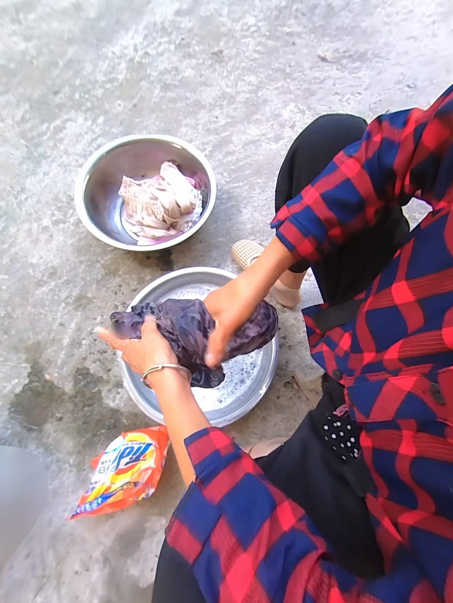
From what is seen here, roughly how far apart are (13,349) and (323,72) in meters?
1.53

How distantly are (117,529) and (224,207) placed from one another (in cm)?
86.6

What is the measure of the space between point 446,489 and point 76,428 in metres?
0.69

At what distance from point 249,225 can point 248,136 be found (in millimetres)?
390

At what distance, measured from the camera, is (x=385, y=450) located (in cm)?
22.4

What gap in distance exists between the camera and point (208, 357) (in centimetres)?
29.8

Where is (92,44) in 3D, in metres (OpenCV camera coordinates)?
(-0.580, -1.120, 1.007)

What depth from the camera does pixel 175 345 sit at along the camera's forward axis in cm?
30.7

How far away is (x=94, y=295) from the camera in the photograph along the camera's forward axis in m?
0.69

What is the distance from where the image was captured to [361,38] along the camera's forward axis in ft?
3.49

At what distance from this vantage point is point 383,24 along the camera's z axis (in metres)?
1.07

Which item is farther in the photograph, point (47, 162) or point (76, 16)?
point (76, 16)

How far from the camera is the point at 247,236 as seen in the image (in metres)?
0.76

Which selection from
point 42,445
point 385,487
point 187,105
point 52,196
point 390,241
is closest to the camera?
point 385,487

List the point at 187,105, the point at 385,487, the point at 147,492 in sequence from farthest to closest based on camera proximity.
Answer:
1. the point at 187,105
2. the point at 147,492
3. the point at 385,487

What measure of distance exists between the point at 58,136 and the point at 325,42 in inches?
48.84

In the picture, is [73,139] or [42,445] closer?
[42,445]

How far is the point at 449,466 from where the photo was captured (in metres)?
0.16

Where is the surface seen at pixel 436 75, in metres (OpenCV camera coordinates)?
(0.910, -0.980, 0.982)

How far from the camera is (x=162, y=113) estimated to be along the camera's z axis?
35.23 inches

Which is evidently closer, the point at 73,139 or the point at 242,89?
the point at 73,139

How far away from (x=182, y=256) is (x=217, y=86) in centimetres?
78.5

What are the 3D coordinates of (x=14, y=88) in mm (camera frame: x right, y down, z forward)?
(-814, -819, 900)
